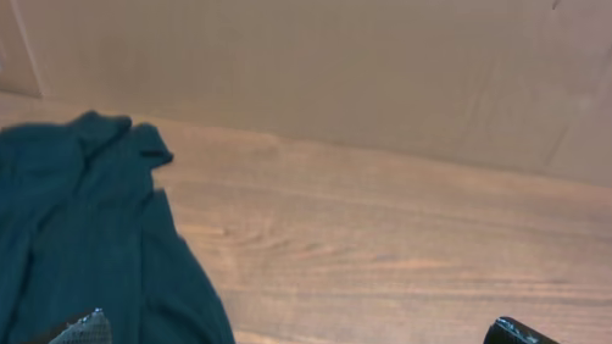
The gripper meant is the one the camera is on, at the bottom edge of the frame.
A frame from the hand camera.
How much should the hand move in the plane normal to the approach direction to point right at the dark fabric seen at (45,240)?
It's 22.6 cm left and 12.2 cm down in the gripper's frame.
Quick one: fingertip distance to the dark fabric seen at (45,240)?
34.1 cm away.
